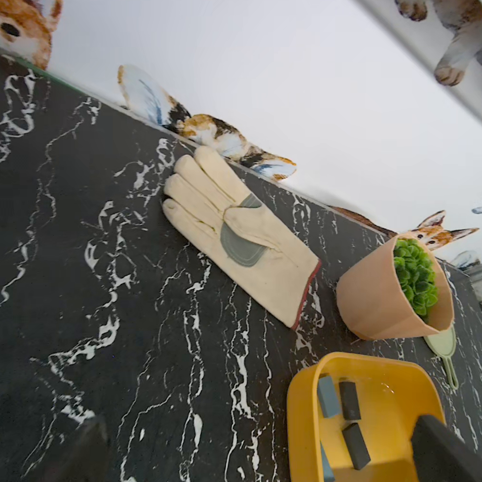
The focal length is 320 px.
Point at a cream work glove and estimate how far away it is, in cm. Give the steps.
Pixel: (214, 211)
Edge pixels: (174, 168), (304, 298)
Size in the image = √((304 - 174)² + (298 - 168)²) = 184 px
True size ≈ 24.2 cm
Depth = focal length · true size / size in the image = 320 · 24.2 / 184 = 42.1 cm
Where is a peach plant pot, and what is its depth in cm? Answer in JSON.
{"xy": [377, 314], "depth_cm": 44.1}
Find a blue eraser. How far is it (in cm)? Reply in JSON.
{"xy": [329, 403], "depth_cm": 41.1}
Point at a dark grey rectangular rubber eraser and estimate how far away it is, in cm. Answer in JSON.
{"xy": [352, 432], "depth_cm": 41.2}
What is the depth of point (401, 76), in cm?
41.8
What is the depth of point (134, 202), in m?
0.376
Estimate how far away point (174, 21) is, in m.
0.358
